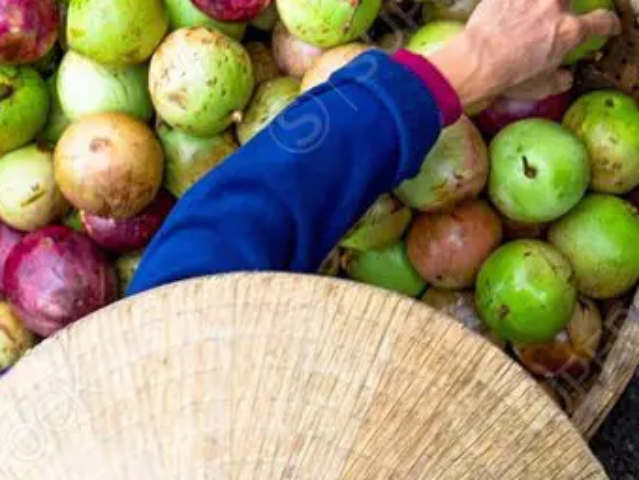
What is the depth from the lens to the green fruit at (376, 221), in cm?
239.3
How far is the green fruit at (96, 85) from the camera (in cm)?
241.6
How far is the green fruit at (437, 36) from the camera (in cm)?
234.8
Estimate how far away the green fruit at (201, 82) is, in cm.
231.1
